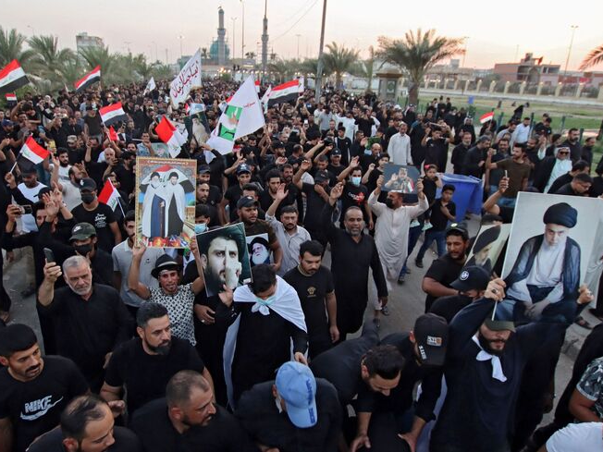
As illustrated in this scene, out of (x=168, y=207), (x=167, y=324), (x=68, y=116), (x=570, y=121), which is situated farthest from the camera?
(x=570, y=121)

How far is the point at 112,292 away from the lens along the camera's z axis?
3529 mm

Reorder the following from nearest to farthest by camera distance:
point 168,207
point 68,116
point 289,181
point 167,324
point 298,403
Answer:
point 298,403
point 167,324
point 168,207
point 289,181
point 68,116

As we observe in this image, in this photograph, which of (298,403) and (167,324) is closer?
(298,403)

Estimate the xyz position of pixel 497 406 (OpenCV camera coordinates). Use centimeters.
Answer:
(128, 119, 301)

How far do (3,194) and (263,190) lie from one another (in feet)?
15.1

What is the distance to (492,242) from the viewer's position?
142 inches

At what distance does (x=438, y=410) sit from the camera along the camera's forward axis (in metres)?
3.20

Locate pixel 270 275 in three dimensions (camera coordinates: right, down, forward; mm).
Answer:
(-246, 388, 3433)

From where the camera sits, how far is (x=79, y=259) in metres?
3.34

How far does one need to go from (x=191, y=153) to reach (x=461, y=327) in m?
7.75

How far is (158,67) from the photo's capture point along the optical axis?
236ft

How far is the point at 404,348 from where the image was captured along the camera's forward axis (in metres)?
3.16

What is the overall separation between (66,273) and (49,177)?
6.90m

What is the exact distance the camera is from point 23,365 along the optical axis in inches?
102

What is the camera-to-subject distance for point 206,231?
3.95 meters

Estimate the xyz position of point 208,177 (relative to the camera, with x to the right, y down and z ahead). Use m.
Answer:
(-1.43, -0.74, 6.69)

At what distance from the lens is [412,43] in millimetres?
25322

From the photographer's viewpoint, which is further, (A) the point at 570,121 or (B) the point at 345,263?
(A) the point at 570,121

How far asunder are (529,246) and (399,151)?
8.58 metres

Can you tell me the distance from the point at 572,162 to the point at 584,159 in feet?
2.66

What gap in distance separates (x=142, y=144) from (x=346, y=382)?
7779 mm

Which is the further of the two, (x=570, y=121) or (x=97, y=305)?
(x=570, y=121)
